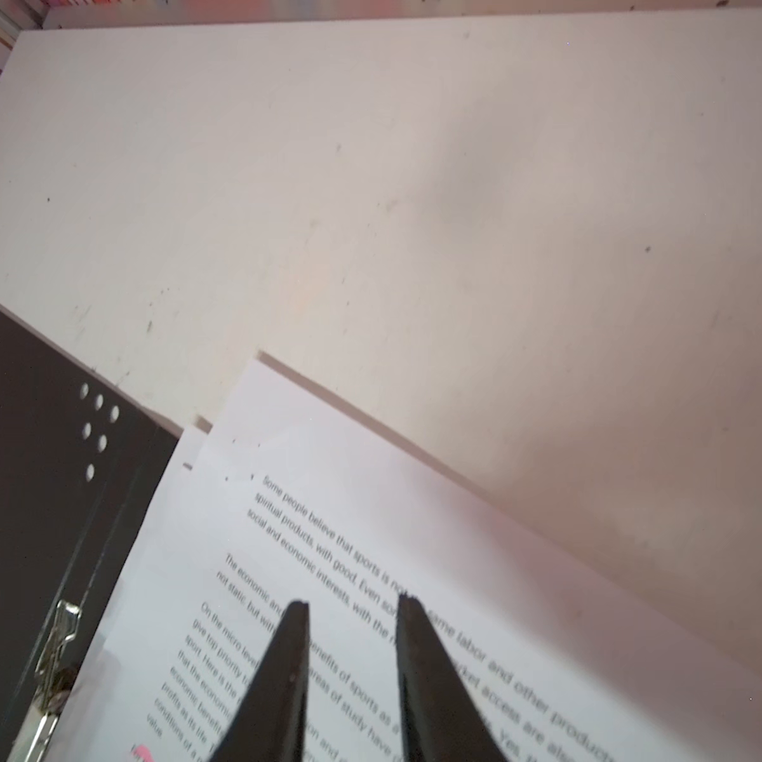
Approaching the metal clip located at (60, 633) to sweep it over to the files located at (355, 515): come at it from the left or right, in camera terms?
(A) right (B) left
B
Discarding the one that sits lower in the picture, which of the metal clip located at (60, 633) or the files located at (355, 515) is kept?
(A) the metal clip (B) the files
B
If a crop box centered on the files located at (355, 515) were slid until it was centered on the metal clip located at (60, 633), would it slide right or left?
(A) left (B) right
A
